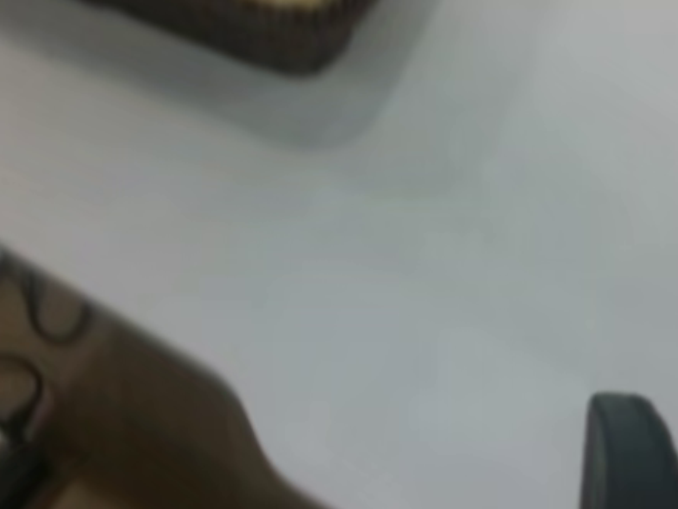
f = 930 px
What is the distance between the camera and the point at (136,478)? 136.7 cm.
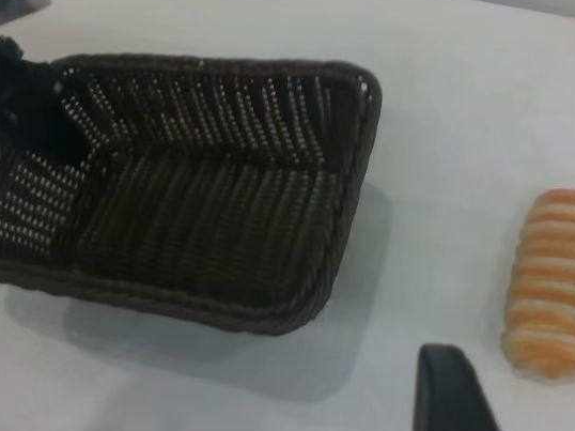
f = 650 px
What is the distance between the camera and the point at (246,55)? 67.8 cm.
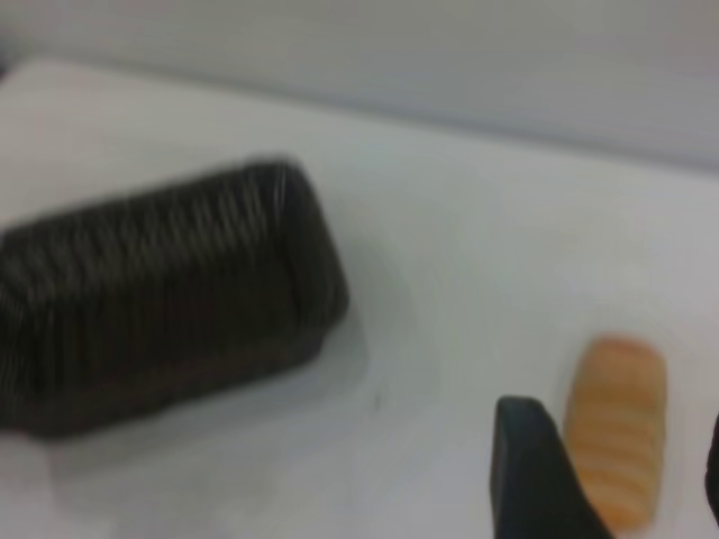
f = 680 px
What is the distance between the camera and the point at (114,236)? 54.5 cm.
